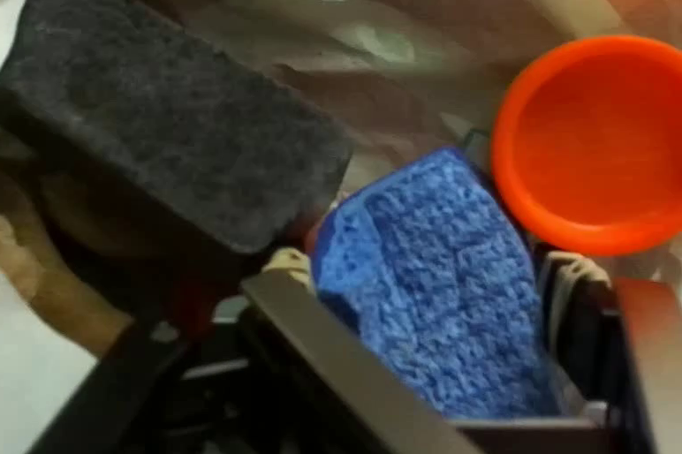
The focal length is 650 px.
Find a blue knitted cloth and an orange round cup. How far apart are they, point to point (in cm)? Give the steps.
Blue knitted cloth: pixel (443, 271), depth ≈ 14.8 cm
Orange round cup: pixel (613, 141), depth ≈ 15.3 cm
Gap across the image ≈ 5.1 cm
Depth gap = 15.3 - 14.8 = 0.5 cm
Distance = sqrt(gap across the image^2 + depth gap^2) = sqrt(5.1^2 + 0.5^2) = 5.1 cm
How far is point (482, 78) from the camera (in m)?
0.202
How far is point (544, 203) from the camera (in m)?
0.156
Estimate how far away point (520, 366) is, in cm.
14.4
